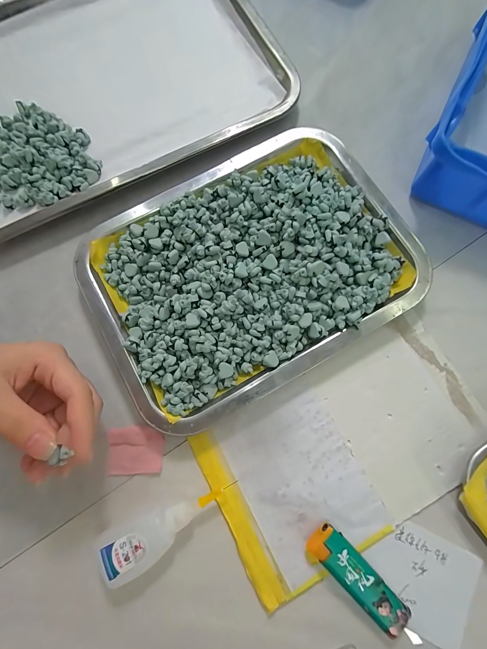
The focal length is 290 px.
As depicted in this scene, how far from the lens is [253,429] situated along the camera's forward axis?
225mm

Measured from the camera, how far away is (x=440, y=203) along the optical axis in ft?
0.872

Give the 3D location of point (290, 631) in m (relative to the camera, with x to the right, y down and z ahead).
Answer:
(0.033, 0.214, 0.199)

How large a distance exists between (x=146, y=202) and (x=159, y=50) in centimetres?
28.0

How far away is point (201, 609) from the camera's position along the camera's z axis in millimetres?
202

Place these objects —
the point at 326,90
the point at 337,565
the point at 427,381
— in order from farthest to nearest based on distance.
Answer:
the point at 326,90
the point at 427,381
the point at 337,565

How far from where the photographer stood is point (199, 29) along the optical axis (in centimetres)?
37.1

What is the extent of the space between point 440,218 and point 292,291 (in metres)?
0.173

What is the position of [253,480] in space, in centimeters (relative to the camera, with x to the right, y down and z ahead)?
(0.7, 11.8, 21.6)

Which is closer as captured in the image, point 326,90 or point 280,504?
point 280,504

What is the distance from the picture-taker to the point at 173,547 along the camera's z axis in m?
0.210

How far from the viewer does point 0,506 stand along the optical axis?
22.1 centimetres

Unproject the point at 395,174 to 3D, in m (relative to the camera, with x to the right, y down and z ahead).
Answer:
(0.152, -0.150, 0.284)

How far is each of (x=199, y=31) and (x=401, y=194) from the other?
34.5 cm

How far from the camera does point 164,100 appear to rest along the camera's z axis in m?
0.438

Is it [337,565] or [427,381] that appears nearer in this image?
[337,565]

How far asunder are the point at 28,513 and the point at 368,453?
0.266 metres

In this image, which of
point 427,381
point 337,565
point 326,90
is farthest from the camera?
point 326,90

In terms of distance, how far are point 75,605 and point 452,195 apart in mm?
440

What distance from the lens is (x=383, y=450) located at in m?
0.220

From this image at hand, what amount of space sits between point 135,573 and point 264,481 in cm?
10.5

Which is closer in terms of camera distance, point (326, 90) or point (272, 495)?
point (272, 495)

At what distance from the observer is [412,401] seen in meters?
0.229
